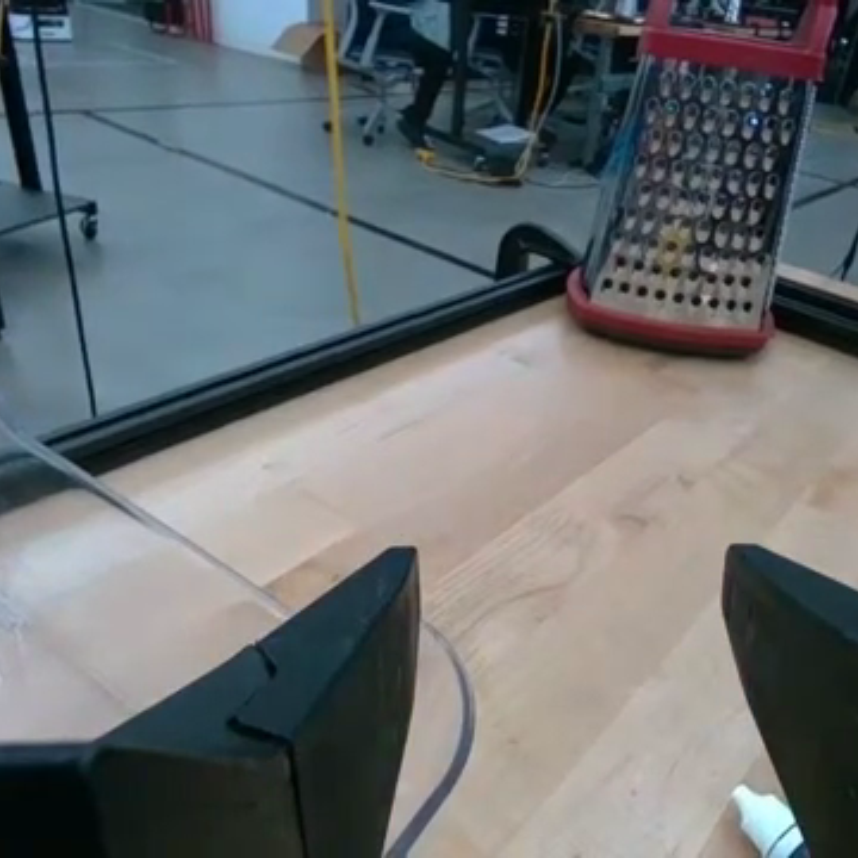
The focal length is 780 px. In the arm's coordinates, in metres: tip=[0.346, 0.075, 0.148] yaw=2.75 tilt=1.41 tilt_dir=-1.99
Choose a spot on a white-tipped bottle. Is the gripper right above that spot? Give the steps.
White-tipped bottle: pixel (768, 823)
Spot straight below the gripper: below the image
Error right in the image ~ 0.096 m
Error up in the image ~ 0.063 m
Image right, in the arm's axes = (cos(yaw), sin(yaw)) = (cos(2.75), sin(2.75)) = (-0.924, 0.382)
Image up, in the arm's axes = (-sin(yaw), cos(yaw)) = (-0.382, -0.924)
Move = error right * image right + error up * image up = 0.096 * (-0.924, 0.382) + 0.063 * (-0.382, -0.924) = (-0.113, -0.022) m
New position = tip + move = (0.346, 0.075) + (-0.113, -0.022) = (0.233, 0.053) m
Distance to move = sqrt((-0.113)**2 + (-0.022)**2) = 0.115 m
Lined up (within 0.02 m)? 0.115 >= 0.02, so no
